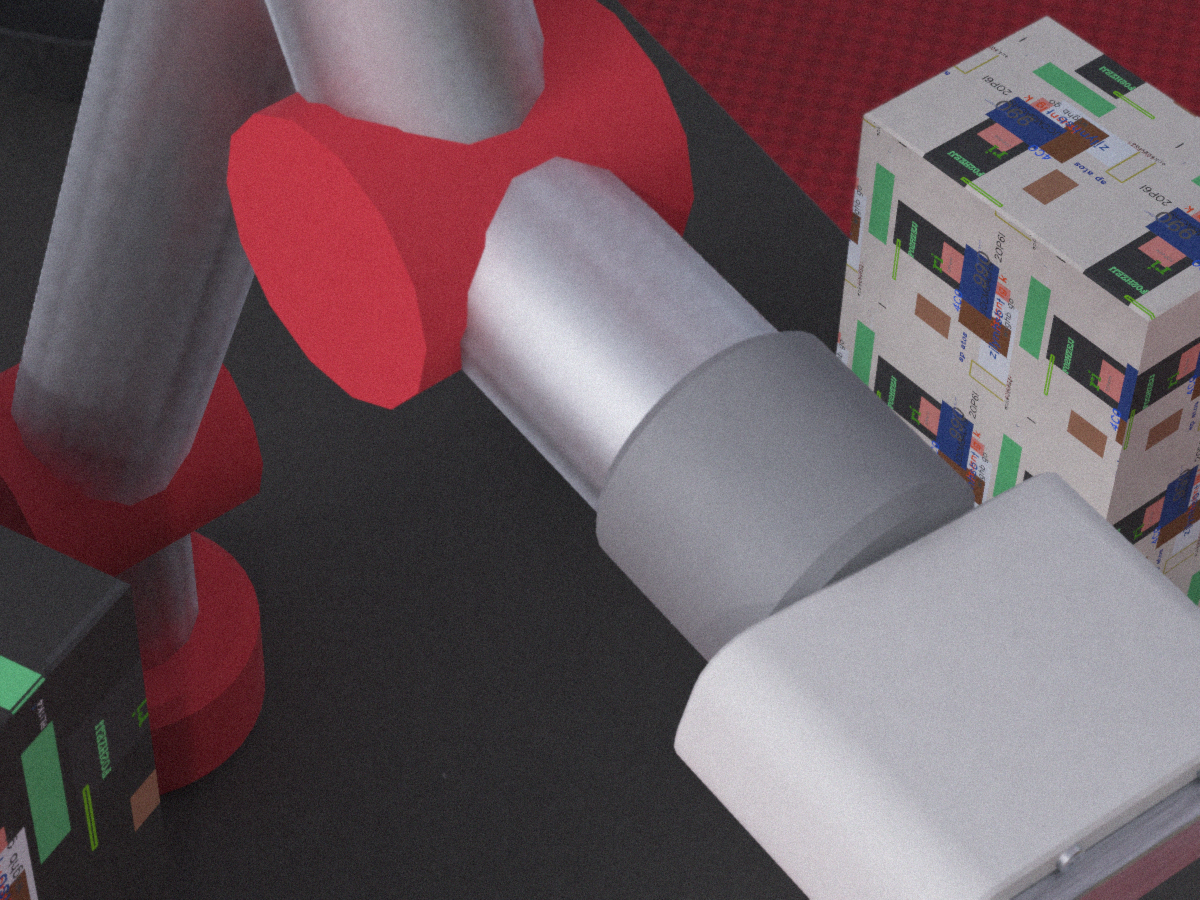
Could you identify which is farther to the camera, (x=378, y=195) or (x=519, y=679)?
(x=519, y=679)

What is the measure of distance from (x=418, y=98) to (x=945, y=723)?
143mm

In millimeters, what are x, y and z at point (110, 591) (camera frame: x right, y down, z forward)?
(-96, 28, 576)

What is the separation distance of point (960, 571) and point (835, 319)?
1.443ft

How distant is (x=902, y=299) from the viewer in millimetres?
766

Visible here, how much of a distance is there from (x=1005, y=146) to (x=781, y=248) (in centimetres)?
21.1

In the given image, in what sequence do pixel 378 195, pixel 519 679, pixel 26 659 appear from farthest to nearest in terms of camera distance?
pixel 519 679, pixel 26 659, pixel 378 195

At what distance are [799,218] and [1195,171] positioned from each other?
236 millimetres

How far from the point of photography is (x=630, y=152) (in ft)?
1.732

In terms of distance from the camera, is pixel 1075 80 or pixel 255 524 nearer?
pixel 1075 80

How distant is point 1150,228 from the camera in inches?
28.07

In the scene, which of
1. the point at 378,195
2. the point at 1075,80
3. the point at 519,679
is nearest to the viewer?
the point at 378,195

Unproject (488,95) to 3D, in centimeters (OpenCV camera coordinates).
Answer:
(-1.9, -6.2, 51.1)

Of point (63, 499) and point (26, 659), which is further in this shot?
point (63, 499)

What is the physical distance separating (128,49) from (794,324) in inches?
15.52

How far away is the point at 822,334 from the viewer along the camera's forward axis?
0.912m

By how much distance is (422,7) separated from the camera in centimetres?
49.7

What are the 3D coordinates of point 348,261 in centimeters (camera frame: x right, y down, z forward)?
(-4.5, -3.3, 51.9)

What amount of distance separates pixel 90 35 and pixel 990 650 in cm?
60.6

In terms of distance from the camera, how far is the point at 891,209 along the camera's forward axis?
0.751 meters

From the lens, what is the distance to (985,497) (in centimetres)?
77.7

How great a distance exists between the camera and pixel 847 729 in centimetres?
45.3

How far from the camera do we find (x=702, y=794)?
785 mm
